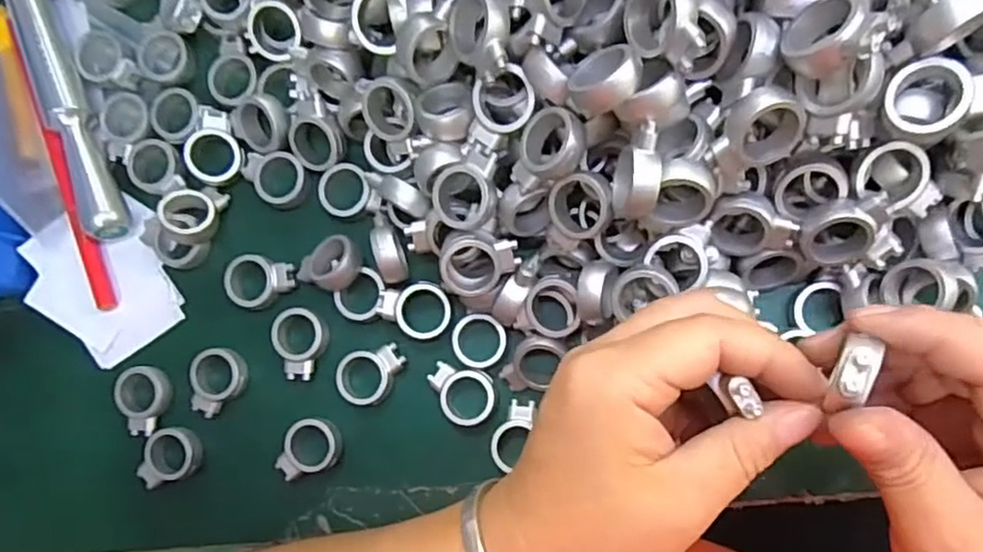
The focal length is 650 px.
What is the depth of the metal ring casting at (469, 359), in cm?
29.9
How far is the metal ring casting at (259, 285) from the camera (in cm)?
31.8
